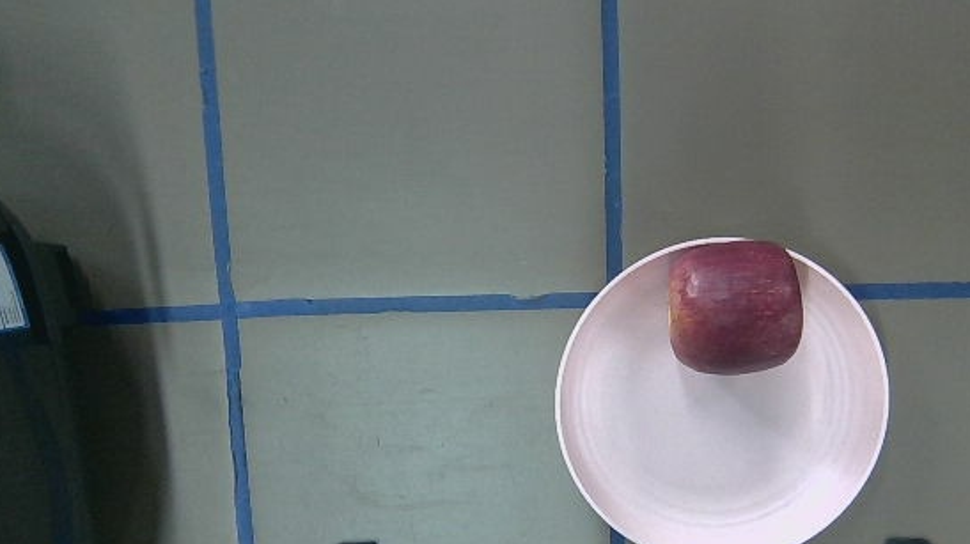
Tell me the distance from the viewpoint to the apple. In millimetres, please.
Roughly 434 mm
I'm wondering whether the apple is less wide than 30 mm.
No
